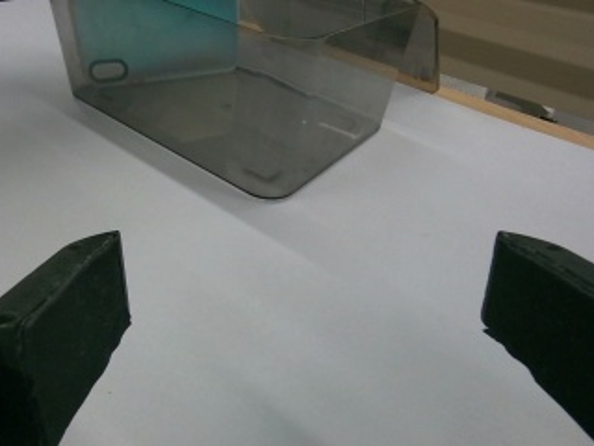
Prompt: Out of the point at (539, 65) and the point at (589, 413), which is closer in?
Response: Should be the point at (589, 413).

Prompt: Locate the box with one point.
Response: (247, 103)

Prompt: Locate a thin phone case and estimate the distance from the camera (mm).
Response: I don't see any thin phone case in this image.

